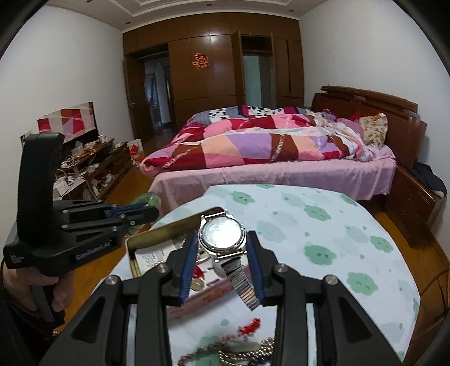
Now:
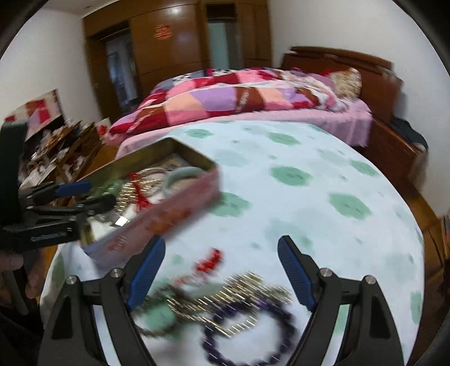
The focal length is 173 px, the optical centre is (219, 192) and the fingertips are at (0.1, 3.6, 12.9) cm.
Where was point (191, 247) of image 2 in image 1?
[235, 314]
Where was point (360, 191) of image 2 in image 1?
[373, 268]
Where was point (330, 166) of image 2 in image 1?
[353, 243]
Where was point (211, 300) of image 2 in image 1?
[248, 353]
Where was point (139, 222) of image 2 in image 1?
[198, 296]
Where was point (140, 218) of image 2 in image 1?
[199, 293]
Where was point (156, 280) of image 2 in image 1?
[207, 336]
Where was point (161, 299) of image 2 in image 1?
[212, 351]
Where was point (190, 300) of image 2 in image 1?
[233, 353]
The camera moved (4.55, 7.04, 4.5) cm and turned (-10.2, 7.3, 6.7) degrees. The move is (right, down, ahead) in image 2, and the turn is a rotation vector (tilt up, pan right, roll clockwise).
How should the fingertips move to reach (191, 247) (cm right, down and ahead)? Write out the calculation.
In image 1: (235, 314)
Lens distortion: too large to triangulate
Depth by eye ≈ 18.4 cm
Right of the camera ≈ -3.1 cm
Down from the camera ≈ 6.2 cm
From the fingertips = (right, down, depth) - fingertips = (-3.1, 6.2, 18.4) - (0.1, 3.6, 12.9) = (-3.2, 2.6, 5.5) cm
Is that point where the fingertips would close? no
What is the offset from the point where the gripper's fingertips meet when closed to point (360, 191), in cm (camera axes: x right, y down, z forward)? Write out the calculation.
In image 1: (373, 268)
Lens distortion: too large to triangulate
Depth by eye ≈ 20.7 cm
Right of the camera ≈ 22.4 cm
Down from the camera ≈ -0.2 cm
From the fingertips = (right, down, depth) - fingertips = (22.4, -0.2, 20.7) - (0.1, 3.6, 12.9) = (22.3, -3.8, 7.8) cm
Is that point where the fingertips would close? no
